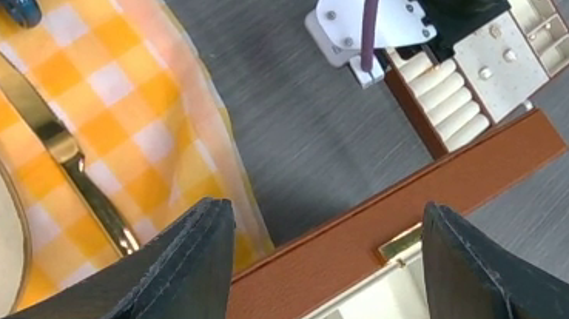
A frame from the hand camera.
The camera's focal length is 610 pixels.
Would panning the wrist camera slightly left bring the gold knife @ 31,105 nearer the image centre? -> Yes
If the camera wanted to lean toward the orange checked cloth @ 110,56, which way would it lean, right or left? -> Left
